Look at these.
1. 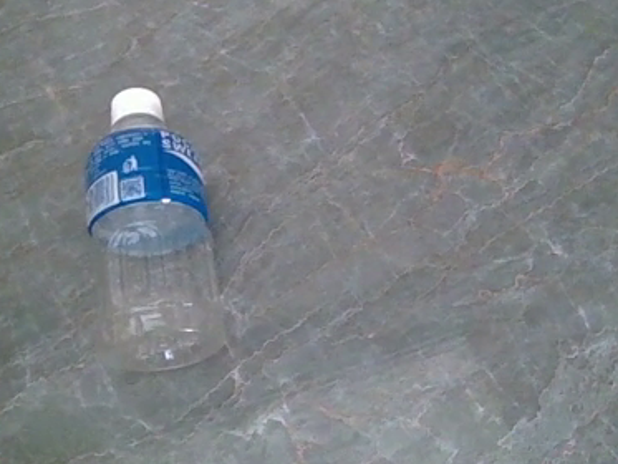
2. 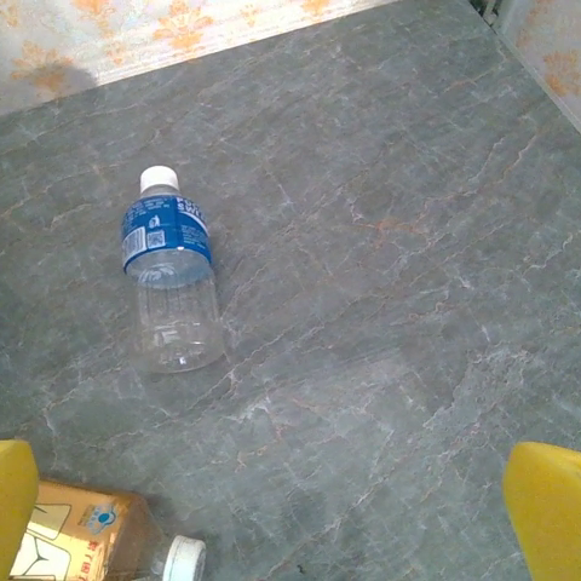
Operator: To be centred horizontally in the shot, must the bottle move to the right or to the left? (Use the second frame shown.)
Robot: Right
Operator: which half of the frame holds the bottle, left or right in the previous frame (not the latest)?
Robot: Left
